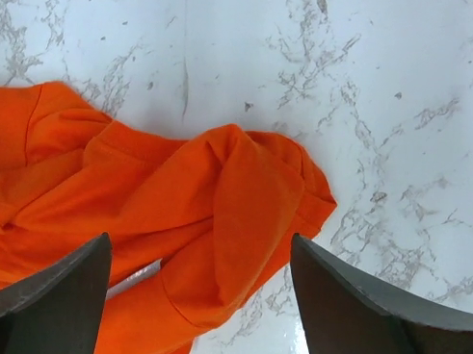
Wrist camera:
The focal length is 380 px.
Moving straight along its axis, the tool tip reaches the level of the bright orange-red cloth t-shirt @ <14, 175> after 5 inches.
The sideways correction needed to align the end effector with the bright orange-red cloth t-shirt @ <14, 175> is 6 inches left.
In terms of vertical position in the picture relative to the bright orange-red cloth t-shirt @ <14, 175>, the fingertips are further down.
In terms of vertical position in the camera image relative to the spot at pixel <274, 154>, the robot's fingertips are further down.
